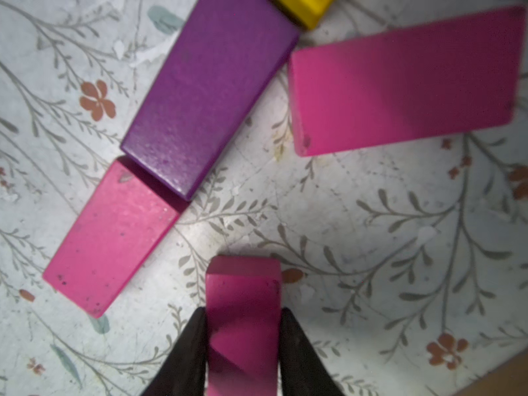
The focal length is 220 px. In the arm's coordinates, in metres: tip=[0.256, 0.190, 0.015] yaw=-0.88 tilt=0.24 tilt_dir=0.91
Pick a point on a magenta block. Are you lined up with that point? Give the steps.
Magenta block: at (243, 284)
Going straight down, the gripper lands at: (246, 320)
Error right in the picture ≈ -0.001 m
Error up in the picture ≈ 0.024 m
Picture right, in the arm's axes = (cos(yaw), sin(yaw)) = (cos(-0.88), sin(-0.88)) = (0.637, -0.771)
Picture up, in the arm's axes = (-sin(yaw), cos(yaw)) = (0.771, 0.637)
Move = error right × picture right + error up × picture up = -0.001 × (0.637, -0.771) + 0.024 × (0.771, 0.637) = (0.018, 0.016) m
Goal = tip + move = (0.256, 0.190) + (0.018, 0.016) = (0.274, 0.206) m
Distance to move = √(0.018² + 0.016²) = 0.024 m
Lined up (within 0.02 m)? 0.024 ≥ 0.02, so no
